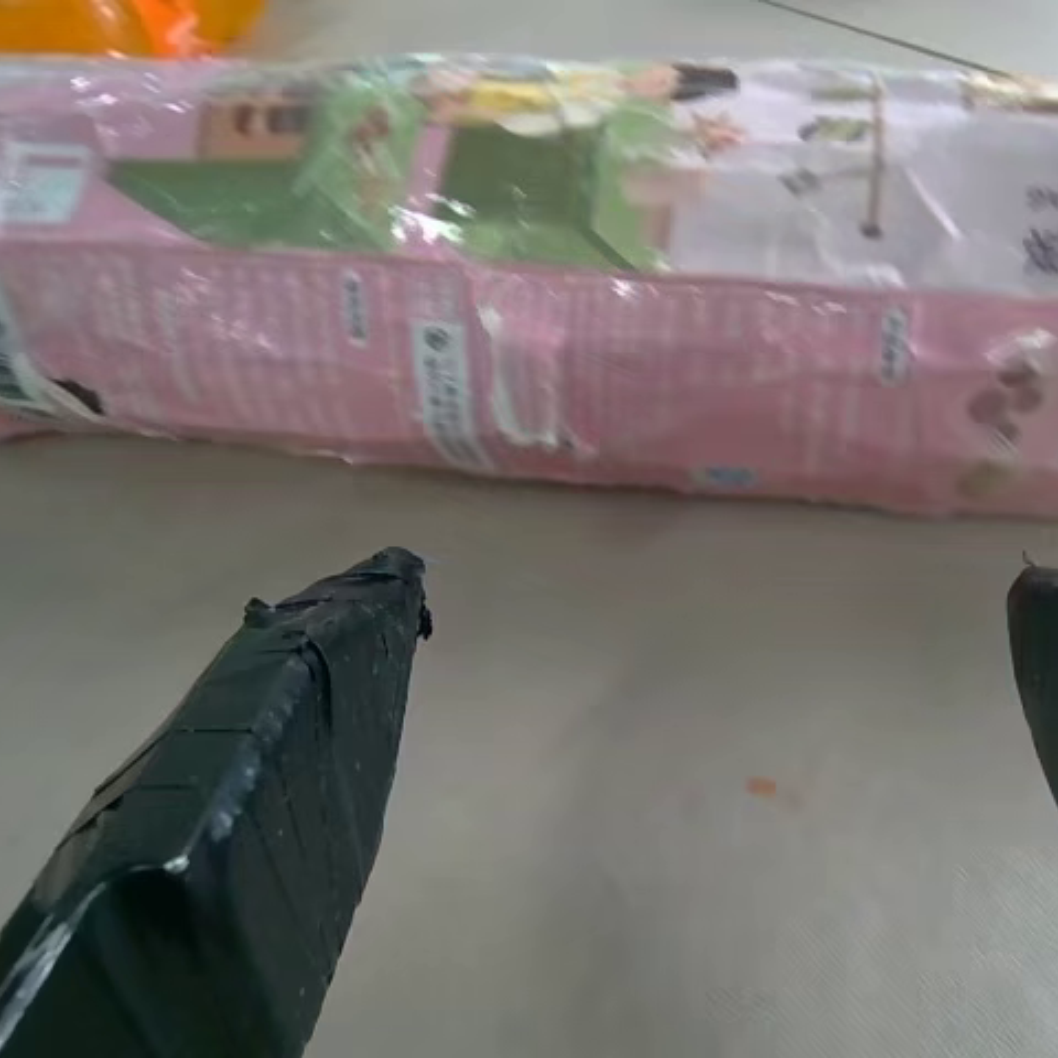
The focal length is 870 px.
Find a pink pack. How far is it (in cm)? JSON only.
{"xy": [814, 281], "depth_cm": 13.1}
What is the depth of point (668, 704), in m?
0.14
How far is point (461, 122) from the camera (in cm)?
14.4
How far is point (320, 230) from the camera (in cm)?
14.0
